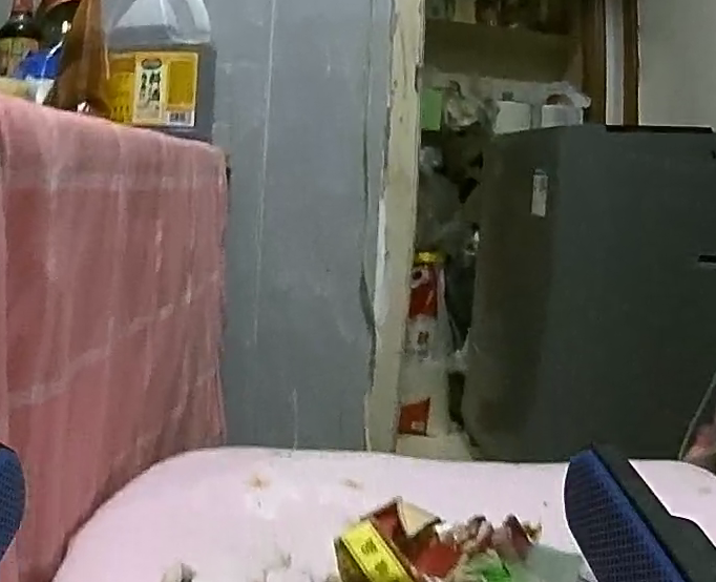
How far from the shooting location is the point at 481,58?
2.090 m

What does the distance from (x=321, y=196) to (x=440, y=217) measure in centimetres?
106.0

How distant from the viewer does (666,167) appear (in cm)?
124.3

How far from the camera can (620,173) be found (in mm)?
1230

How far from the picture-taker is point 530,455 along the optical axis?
132.9 centimetres

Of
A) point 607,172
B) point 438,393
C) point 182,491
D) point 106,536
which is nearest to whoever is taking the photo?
point 106,536

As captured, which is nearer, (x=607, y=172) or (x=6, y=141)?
(x=6, y=141)

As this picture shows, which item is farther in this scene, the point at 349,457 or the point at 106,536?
the point at 349,457

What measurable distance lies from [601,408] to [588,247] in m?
0.349

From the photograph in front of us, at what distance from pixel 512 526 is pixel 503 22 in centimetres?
207.8

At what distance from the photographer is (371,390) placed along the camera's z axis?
0.901 m

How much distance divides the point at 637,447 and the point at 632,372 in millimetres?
185

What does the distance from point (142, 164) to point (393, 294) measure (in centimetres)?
50.9

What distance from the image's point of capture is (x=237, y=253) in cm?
85.2

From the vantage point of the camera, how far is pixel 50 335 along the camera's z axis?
0.971 feet

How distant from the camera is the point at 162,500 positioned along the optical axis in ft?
1.276

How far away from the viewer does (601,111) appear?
2.029 m

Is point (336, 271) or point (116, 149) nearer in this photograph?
point (116, 149)

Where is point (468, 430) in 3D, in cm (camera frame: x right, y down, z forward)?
(30.8, 38.2, 173.2)

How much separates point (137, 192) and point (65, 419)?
16.5 cm

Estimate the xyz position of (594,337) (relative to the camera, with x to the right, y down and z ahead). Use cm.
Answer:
(49.5, 9.9, 128.0)

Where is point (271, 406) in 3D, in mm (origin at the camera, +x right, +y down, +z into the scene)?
(-119, 161, 888)

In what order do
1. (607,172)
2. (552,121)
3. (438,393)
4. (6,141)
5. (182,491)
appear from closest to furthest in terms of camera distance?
(6,141) → (182,491) → (607,172) → (438,393) → (552,121)
